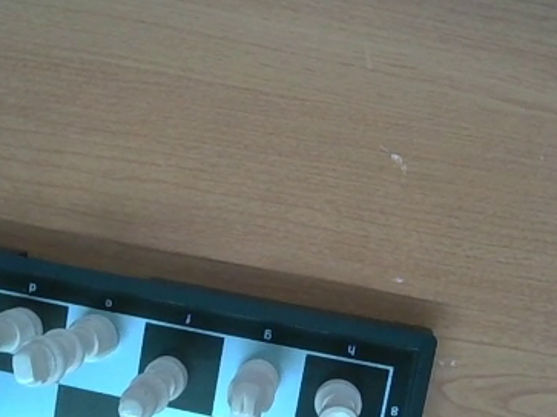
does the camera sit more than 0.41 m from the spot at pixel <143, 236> no
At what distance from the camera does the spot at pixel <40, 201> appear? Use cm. Depth: 25.1 cm.
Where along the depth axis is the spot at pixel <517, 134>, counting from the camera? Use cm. 23.1 cm, roughly.
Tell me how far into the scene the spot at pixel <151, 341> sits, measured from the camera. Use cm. That's 22.8 cm.
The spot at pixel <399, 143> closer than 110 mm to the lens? no
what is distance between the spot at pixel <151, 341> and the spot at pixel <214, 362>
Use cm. I'd say 2.6 cm.
